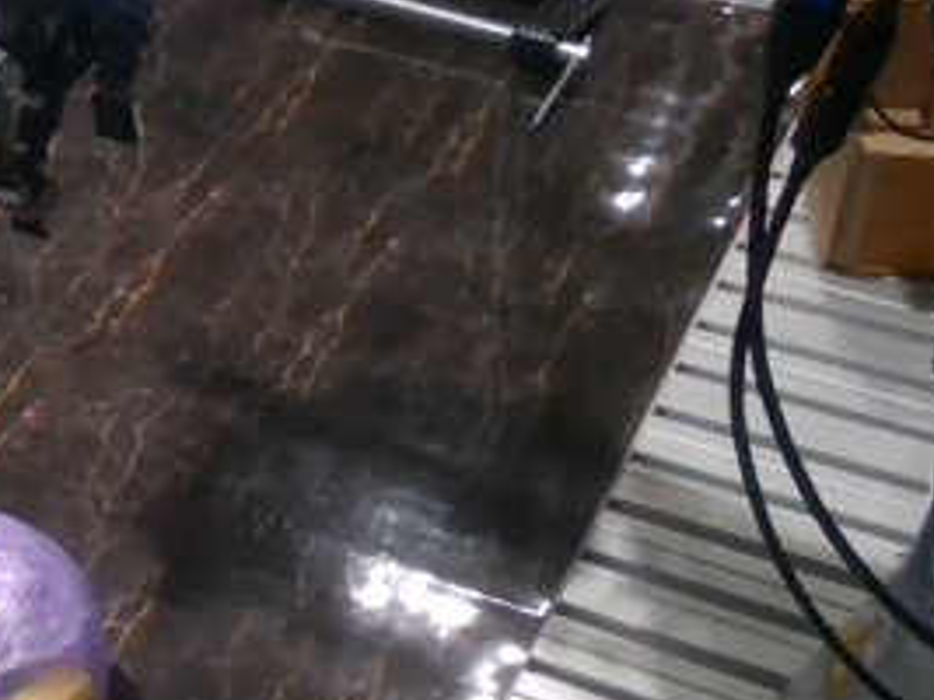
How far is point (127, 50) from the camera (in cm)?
81.7
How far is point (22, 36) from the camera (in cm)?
73.3
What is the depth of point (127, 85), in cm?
83.2
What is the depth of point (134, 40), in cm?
83.0
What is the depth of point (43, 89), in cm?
75.6
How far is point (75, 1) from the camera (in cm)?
72.3
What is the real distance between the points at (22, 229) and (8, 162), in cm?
5.2
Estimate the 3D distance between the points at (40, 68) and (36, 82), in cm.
0.7
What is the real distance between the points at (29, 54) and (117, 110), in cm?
11.1
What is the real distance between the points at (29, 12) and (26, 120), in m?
0.056
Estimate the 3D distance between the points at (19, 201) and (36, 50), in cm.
7.4
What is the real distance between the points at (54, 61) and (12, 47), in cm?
2.5
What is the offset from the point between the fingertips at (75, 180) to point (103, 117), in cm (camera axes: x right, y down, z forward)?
1.2, -3.8, 2.1
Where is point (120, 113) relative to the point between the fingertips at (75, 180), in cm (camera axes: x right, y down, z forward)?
2.2, -3.8, 1.3
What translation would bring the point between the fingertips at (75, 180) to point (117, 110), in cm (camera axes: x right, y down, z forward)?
2.0, -3.9, 1.3
